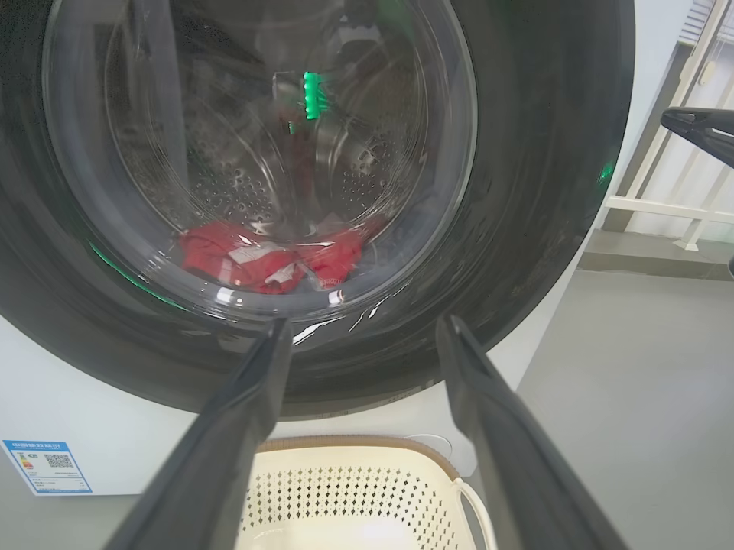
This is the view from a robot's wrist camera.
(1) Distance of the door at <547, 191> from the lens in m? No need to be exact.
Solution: 0.25
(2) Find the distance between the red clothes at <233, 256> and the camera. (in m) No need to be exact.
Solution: 0.35
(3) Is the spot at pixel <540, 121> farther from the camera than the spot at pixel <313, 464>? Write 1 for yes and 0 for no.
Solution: 0
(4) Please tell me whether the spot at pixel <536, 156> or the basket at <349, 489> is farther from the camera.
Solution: basket at <349, 489>
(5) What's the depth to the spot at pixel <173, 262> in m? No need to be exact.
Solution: 0.33
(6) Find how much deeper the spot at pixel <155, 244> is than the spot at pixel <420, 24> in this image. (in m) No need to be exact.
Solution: 0.08
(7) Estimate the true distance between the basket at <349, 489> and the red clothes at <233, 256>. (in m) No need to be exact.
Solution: 0.32
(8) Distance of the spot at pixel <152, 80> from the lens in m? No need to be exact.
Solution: 0.28
